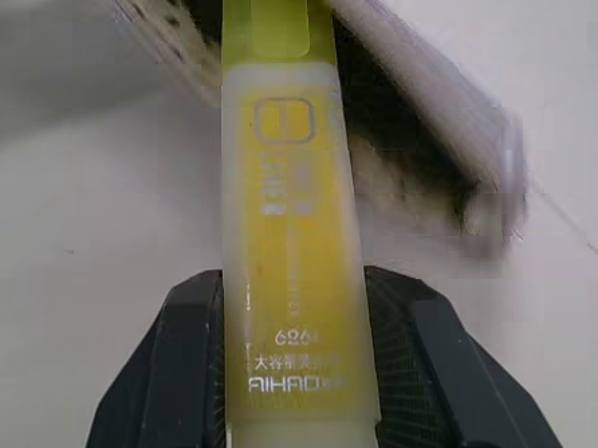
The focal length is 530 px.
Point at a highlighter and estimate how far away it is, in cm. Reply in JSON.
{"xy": [302, 390], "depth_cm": 7.8}
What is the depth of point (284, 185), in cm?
9.3
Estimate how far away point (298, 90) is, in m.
0.103
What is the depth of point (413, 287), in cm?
8.2
